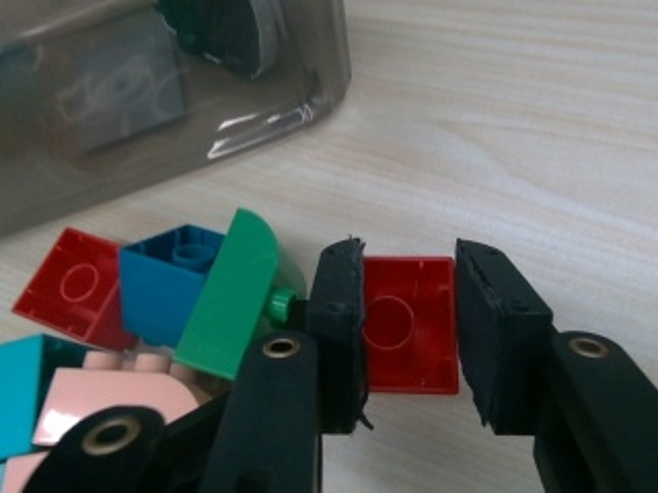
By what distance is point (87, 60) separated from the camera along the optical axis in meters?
0.232

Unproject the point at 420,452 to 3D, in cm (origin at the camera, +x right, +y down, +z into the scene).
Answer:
(2.7, 6.1, 12.9)

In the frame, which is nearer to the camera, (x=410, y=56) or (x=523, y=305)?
(x=523, y=305)

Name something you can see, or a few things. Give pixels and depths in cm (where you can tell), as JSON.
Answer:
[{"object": "red brick", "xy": [401, 331]}, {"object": "green brick", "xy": [233, 298], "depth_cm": 12.7}, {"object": "bin wall", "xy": [89, 114], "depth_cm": 21.5}]

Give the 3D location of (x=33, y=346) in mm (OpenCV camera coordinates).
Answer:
(-84, 29, 135)

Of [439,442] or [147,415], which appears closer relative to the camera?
[147,415]

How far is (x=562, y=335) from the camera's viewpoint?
0.070 m

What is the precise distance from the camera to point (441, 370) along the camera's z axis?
90 millimetres

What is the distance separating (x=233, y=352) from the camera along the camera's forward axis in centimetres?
12.0

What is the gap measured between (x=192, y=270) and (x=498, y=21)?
16.6cm

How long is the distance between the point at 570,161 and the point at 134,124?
0.598 ft

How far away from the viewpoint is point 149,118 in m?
0.205

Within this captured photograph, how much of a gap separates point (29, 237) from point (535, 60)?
0.221 meters

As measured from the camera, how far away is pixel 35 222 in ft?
0.623

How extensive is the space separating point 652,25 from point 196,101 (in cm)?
19.7

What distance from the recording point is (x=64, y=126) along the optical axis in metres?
0.215

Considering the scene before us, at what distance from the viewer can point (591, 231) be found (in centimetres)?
14.4
